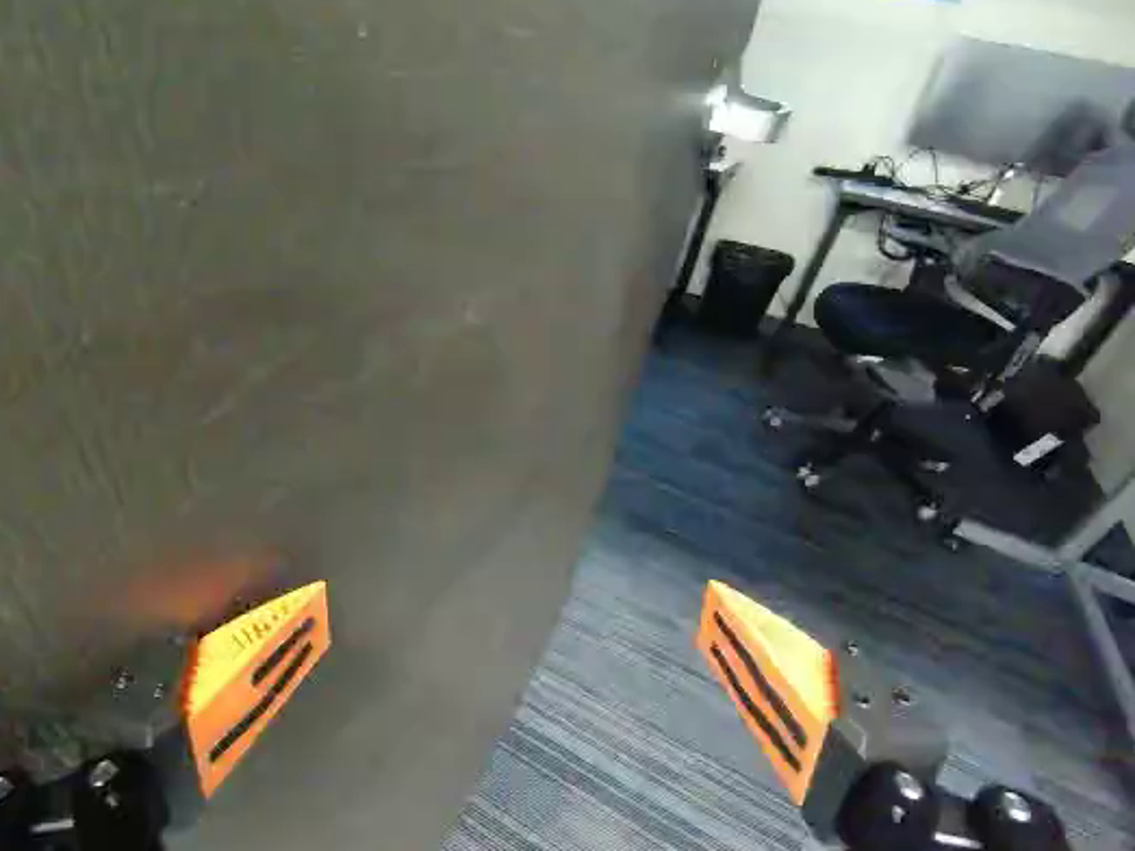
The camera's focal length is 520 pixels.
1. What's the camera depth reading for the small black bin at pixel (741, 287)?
Its depth is about 2.52 m.
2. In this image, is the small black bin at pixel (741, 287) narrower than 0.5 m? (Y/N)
Y.
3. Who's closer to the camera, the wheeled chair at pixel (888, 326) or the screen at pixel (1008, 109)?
That's the wheeled chair.
